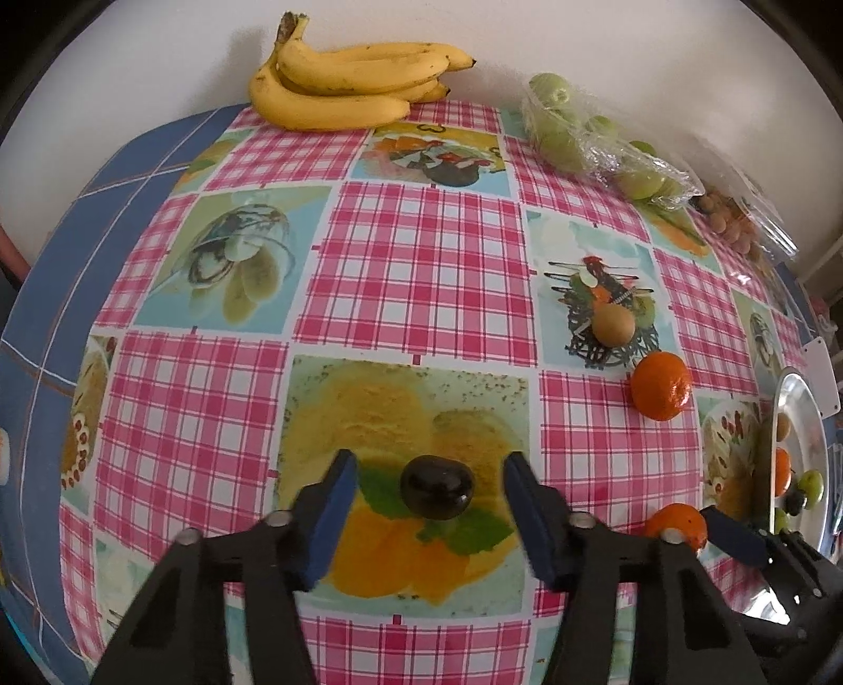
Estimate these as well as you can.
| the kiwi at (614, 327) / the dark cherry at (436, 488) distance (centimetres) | 12.5 |
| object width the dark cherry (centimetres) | 2.8 |
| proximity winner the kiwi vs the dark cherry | dark cherry |
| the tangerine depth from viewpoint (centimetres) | 13.1 |
